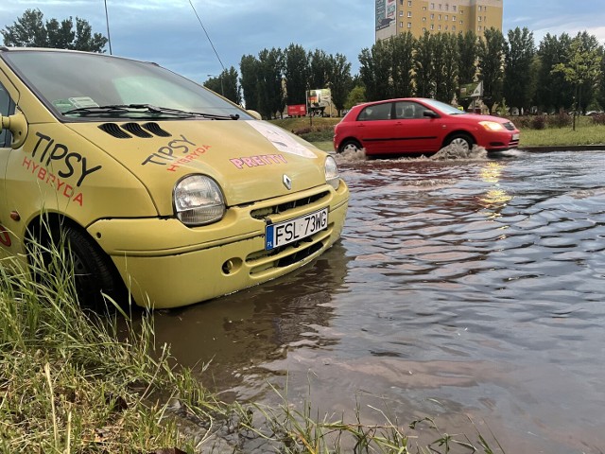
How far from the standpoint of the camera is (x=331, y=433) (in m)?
1.63

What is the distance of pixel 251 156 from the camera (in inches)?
120

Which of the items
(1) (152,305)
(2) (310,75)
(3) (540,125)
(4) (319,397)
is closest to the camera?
(4) (319,397)

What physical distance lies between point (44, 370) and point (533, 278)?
2616 millimetres

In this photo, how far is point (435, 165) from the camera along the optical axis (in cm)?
983

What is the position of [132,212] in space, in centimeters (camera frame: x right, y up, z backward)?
(-81, 7, -247)

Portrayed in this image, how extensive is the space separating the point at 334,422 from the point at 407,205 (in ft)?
13.6

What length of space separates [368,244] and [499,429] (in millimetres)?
2452

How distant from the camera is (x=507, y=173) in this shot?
316 inches

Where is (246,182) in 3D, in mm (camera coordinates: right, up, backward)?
(-307, 245, -2809)

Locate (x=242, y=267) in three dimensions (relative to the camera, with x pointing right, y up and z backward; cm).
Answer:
(-33, -22, -280)

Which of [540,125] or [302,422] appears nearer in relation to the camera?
[302,422]

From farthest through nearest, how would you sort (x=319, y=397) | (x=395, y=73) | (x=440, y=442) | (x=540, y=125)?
1. (x=395, y=73)
2. (x=540, y=125)
3. (x=319, y=397)
4. (x=440, y=442)

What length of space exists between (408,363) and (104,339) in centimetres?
126

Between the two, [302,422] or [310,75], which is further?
[310,75]

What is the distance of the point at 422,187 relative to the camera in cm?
688

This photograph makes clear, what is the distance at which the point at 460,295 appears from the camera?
2857 millimetres

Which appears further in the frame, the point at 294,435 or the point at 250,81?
the point at 250,81

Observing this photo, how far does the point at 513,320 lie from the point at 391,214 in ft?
9.07

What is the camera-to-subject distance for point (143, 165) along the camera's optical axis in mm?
2559

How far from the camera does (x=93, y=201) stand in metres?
2.50

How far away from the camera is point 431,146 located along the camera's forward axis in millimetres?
11086

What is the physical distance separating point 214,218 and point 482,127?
30.0 ft
